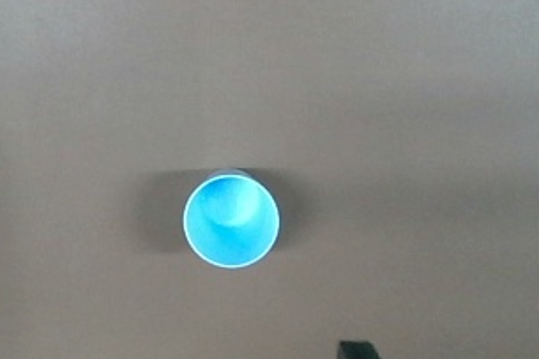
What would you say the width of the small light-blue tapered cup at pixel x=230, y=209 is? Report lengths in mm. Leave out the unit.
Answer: 84
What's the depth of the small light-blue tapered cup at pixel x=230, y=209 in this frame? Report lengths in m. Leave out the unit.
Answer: 0.622
